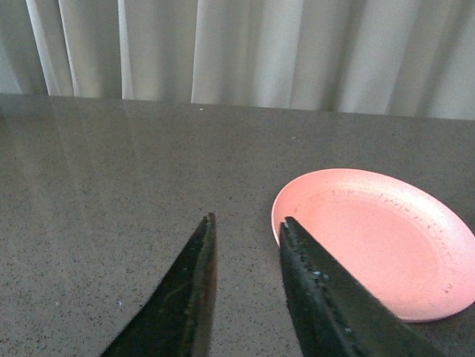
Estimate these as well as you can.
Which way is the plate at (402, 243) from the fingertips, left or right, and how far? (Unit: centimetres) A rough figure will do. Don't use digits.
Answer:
Twenty-one centimetres to the right.
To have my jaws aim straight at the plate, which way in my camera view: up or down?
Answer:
Down.
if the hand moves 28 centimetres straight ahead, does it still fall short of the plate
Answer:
No.
